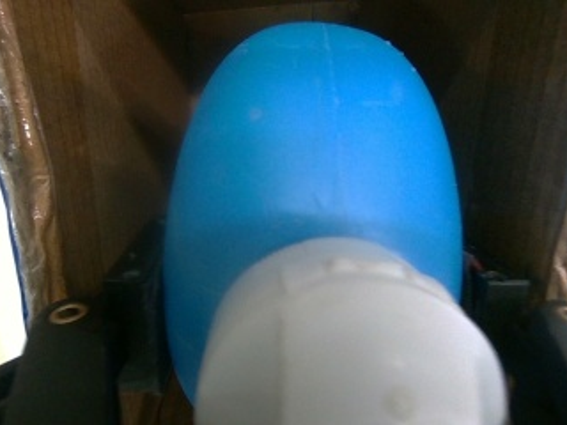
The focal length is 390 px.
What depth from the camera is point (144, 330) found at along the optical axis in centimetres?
7.4

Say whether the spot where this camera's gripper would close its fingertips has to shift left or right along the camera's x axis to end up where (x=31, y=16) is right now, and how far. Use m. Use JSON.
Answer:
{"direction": "left", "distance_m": 0.039}

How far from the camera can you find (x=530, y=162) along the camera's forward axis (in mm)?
67

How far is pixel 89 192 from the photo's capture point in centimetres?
7.2

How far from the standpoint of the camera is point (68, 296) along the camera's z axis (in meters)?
0.066

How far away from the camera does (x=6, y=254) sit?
23.9 cm

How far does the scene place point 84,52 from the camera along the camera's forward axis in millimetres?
70

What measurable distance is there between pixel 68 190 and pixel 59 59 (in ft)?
0.072

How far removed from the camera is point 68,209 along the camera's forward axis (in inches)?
2.48

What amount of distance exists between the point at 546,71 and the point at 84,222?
0.082 metres

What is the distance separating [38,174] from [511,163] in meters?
0.080

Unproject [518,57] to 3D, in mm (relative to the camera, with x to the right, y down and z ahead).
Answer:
(41, -27, 69)

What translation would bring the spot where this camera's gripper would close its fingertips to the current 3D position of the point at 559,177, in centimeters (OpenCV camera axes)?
(4.1, -1.3, -5.2)

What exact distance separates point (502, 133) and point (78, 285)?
84 millimetres

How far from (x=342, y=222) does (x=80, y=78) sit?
55 mm

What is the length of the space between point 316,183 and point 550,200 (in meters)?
0.037

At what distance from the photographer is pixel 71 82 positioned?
0.214 ft

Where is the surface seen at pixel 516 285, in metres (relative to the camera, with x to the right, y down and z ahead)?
(0.042, 0.013, 0.072)

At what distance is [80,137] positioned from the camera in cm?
6.8

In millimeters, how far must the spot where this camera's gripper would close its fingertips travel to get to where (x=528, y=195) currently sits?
62

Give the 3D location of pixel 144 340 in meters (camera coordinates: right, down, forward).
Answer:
(-0.028, 0.026, 0.075)
